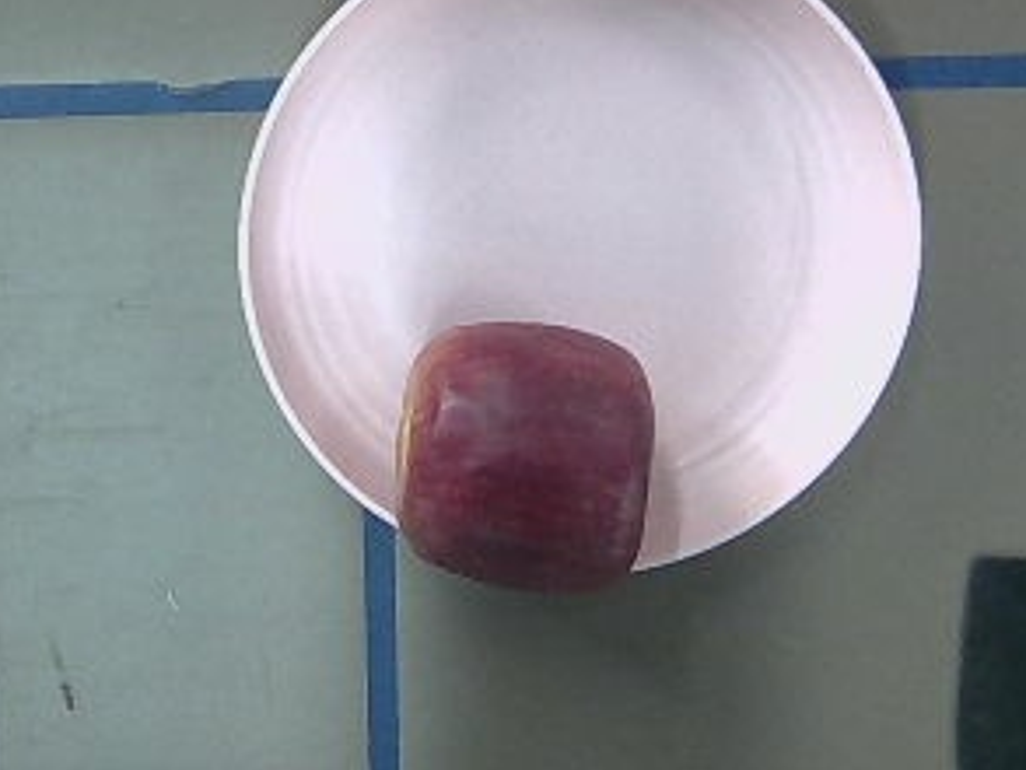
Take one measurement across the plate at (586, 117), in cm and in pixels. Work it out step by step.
True size ≈ 19.6 cm
Opposite edges: (249, 164), (916, 292)
Size in the image = √((916 − 249)² + (292 − 164)²) = 679 px
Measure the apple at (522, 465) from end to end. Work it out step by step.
True size ≈ 7.3 cm
Opposite edges: (507, 587), (540, 323)
Size in the image = √((540 − 507)² + (587 − 323)²) = 266 px
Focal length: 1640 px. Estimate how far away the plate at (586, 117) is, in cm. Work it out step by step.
Distance = focal length × true size ÷ size in the image = 1640 × 19.6 ÷ 679 = 47.3 cm
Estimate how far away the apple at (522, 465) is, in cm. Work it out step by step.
Distance = focal length × true size ÷ size in the image = 1640 × 7.3 ÷ 266 = 45.0 cm
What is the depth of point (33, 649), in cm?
52.3
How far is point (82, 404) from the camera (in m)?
0.508
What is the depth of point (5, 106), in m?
0.492
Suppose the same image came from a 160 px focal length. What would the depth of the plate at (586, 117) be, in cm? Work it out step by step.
Distance = focal length × true size ÷ size in the image = 160 × 19.6 ÷ 679 = 4.6 cm
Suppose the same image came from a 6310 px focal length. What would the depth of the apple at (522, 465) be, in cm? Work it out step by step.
Distance = focal length × true size ÷ size in the image = 6310 × 7.3 ÷ 266 = 173.2 cm
